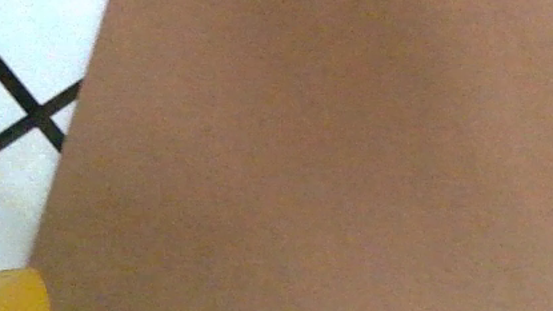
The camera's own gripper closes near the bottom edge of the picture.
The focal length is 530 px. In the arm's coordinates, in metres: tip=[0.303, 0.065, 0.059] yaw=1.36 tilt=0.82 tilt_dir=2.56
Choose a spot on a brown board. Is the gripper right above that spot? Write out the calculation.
Brown board: pixel (404, 88)
Spot straight below the gripper: (235, 284)
Offset right in the picture ≈ 0.054 m
Offset up in the picture ≈ 0.061 m
Picture right, in the arm's axes = (cos(yaw), sin(yaw)) = (cos(1.36), sin(1.36)) = (0.209, 0.978)
Picture up, in the arm's axes = (-sin(yaw), cos(yaw)) = (-0.978, 0.209)
Move = offset right · picture right + offset up · picture up = 0.054 · (0.209, 0.978) + 0.061 · (-0.978, 0.209) = (-0.048, 0.066) m
New position = tip + move = (0.303, 0.065) + (-0.048, 0.066) = (0.255, 0.131) m
Distance to move = √((-0.048)² + 0.066²) = 0.082 m
Lined up (within 0.02 m)? 0.082 ≥ 0.02, so no
